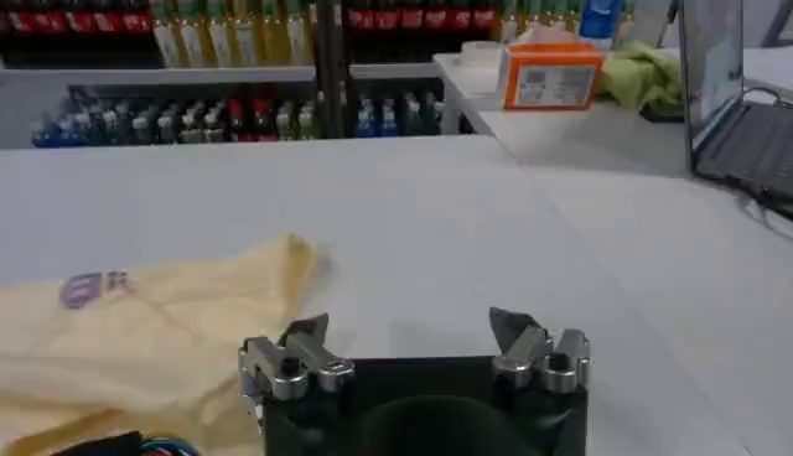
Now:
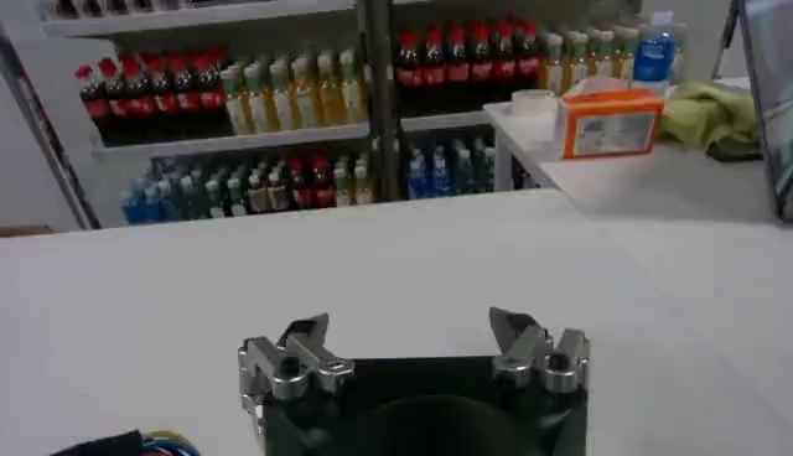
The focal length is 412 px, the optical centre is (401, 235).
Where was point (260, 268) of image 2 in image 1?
[171, 197]
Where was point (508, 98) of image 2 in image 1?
[459, 49]
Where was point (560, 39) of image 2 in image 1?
out of view
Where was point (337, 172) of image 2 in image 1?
[281, 118]
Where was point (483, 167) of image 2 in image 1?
[432, 121]
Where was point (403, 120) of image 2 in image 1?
[351, 66]
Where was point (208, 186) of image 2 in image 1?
[136, 123]
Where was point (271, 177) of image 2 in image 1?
[208, 119]
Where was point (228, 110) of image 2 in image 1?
[157, 38]
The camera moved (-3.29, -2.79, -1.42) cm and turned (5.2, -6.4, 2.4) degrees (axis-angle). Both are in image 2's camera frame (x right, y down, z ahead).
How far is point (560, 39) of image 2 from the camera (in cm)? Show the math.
Same point in image 1: out of view, so can't triangulate
Estimated depth ≈ 120.8 cm
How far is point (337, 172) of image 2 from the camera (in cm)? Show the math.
Same point in image 1: (281, 118)
Lens distortion: small
Without the rotation = (281, 118) rotated by (-5.2, 6.4, -2.4) degrees = (328, 164)
Disparity in x = 328 − 337 = -9 px, too small to triangulate
Estimated depth ≈ 136.3 cm
